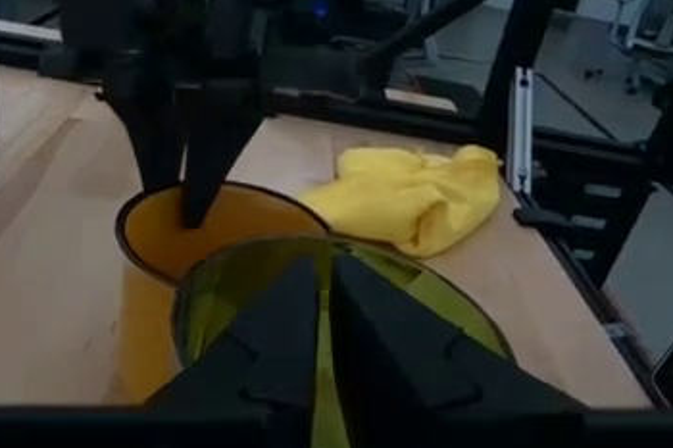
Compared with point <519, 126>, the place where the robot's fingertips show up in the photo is lower.
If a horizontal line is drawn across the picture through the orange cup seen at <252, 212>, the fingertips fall below it.
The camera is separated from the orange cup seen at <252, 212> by 362 millimetres.
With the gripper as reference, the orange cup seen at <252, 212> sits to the left.
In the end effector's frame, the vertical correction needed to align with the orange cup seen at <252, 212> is 85 millimetres down.
